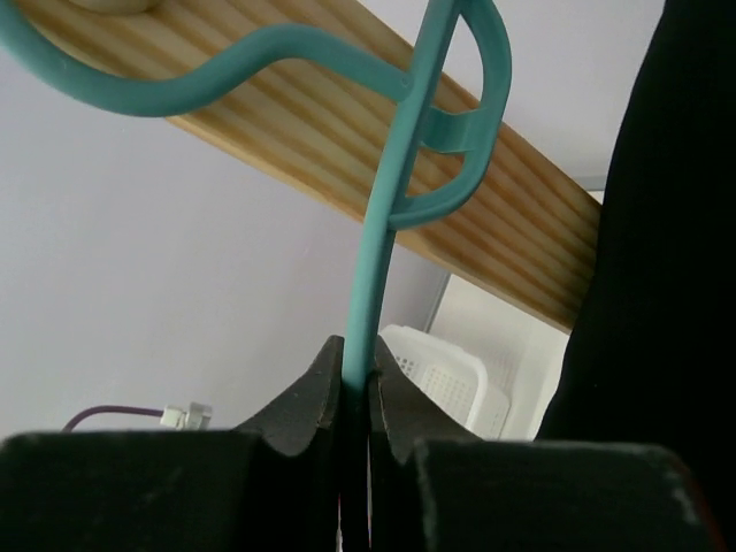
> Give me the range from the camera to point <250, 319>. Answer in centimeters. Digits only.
75.4
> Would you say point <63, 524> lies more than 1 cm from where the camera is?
Yes
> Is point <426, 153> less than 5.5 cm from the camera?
No
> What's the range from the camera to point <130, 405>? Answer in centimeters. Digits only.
68.5
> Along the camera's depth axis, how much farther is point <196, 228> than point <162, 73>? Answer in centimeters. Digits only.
60.2
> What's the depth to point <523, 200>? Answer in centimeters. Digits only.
14.2
